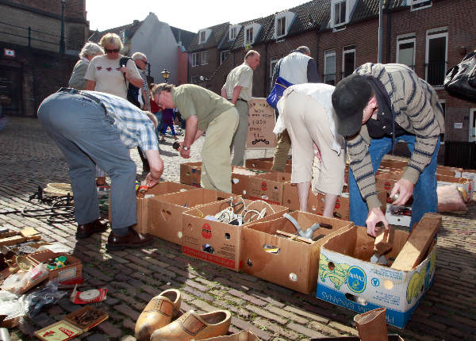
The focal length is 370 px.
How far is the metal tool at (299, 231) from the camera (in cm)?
311.5
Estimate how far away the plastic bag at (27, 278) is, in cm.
252.0
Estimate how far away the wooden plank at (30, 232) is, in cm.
343.8
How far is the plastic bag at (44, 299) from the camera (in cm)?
239.6
